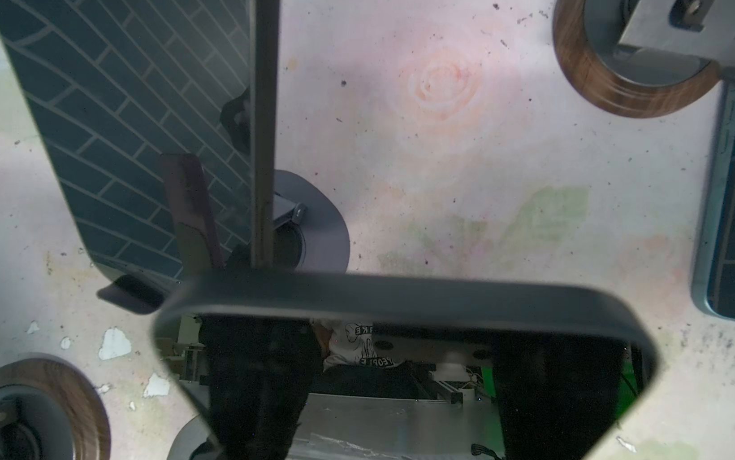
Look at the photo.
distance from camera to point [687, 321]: 0.150 metres
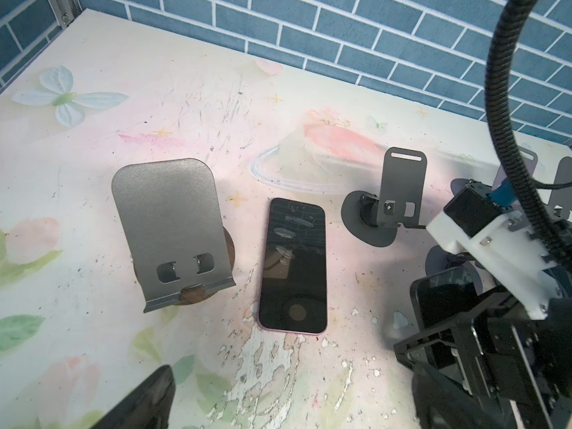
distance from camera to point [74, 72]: 0.365 metres
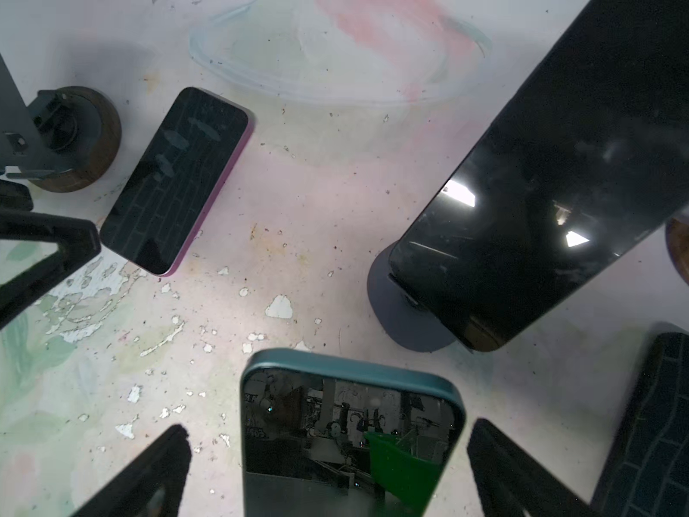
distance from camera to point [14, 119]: 0.187 metres
